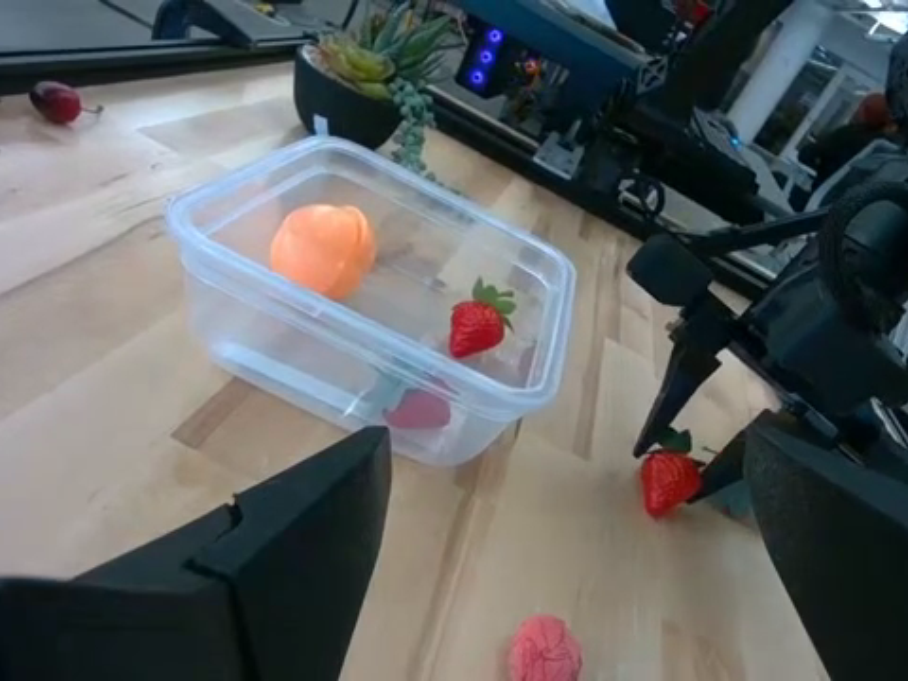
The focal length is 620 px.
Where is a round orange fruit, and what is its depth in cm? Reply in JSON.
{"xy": [322, 248], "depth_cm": 31.4}
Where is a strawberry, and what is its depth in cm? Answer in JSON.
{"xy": [477, 324], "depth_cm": 33.1}
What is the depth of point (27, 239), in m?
0.279
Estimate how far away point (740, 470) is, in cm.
32.4
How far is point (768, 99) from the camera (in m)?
3.598
